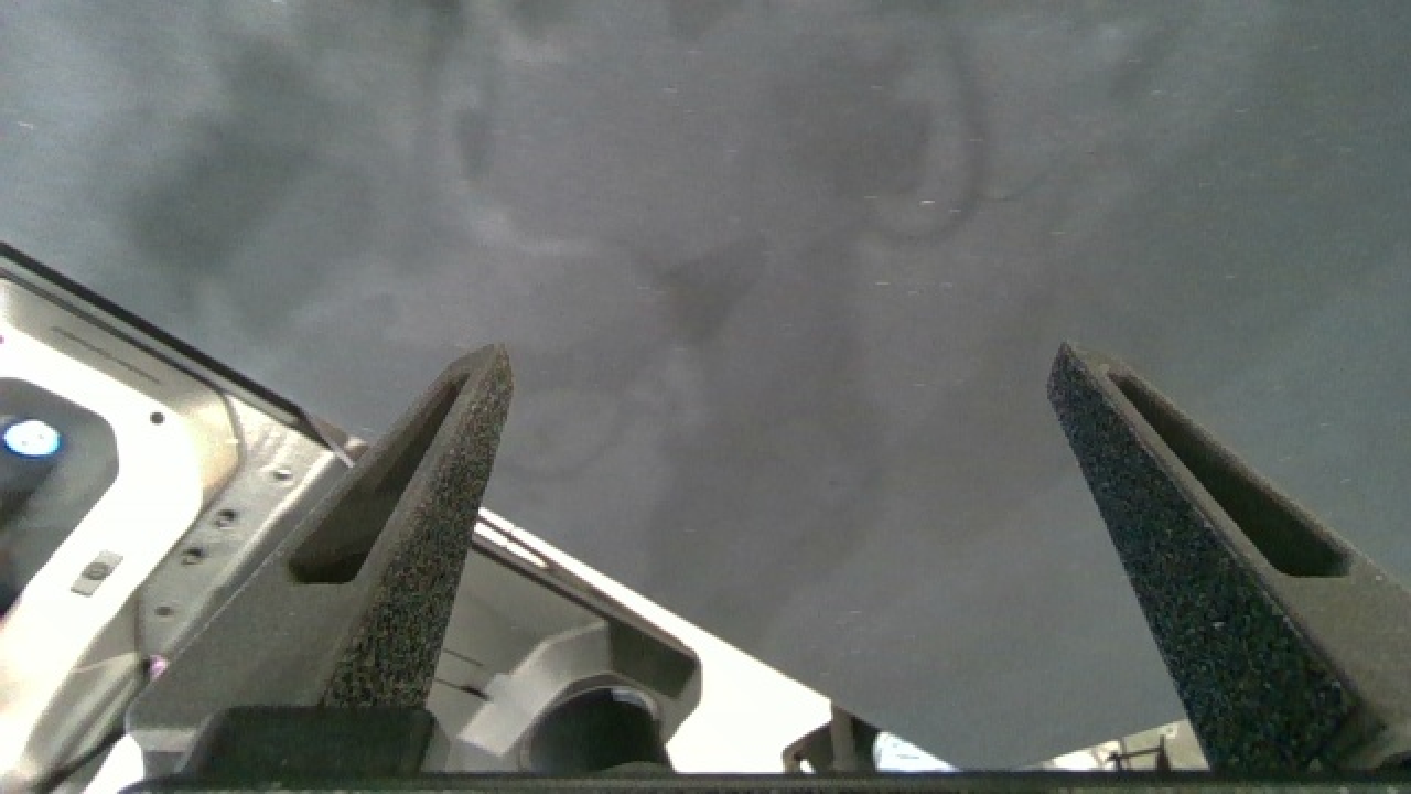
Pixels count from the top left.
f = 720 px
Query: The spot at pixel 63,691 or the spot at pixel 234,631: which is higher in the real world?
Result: the spot at pixel 234,631
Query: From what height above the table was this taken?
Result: 20.0 centimeters
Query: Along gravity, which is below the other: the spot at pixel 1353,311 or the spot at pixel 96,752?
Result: the spot at pixel 1353,311
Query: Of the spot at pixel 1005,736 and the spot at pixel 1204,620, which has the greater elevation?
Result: the spot at pixel 1204,620
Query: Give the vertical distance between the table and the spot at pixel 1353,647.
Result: 16.8 centimeters
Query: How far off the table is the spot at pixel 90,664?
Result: 1.6 centimeters
